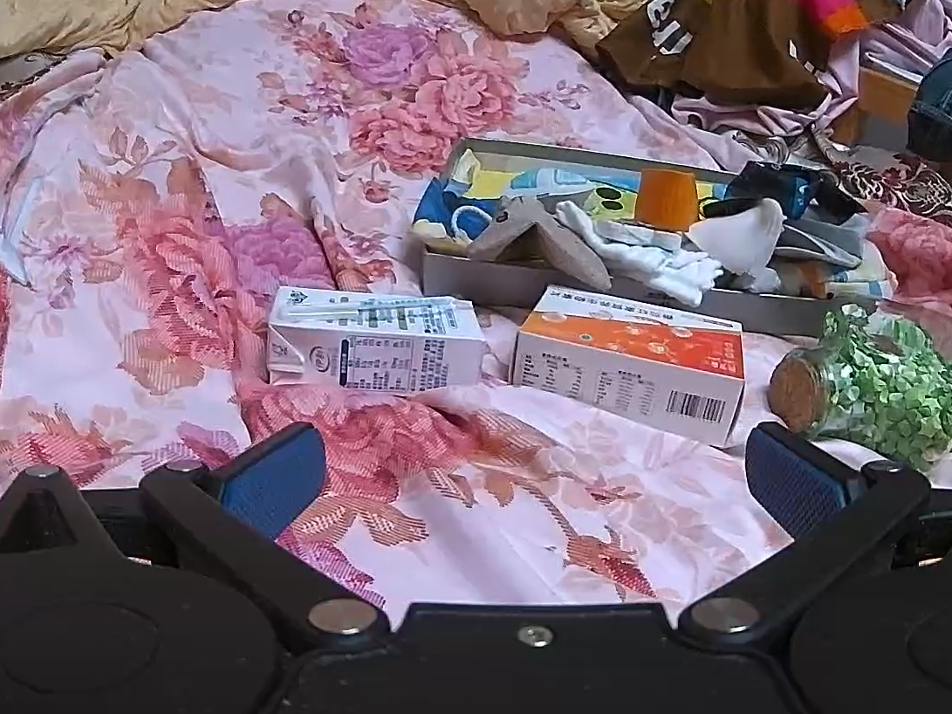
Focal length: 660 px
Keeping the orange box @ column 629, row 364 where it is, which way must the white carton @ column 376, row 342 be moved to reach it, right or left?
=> right
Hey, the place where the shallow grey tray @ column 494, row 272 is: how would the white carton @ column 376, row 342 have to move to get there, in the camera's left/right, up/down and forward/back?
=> 2.1 inches right, then 1.4 inches up, then 4.6 inches forward
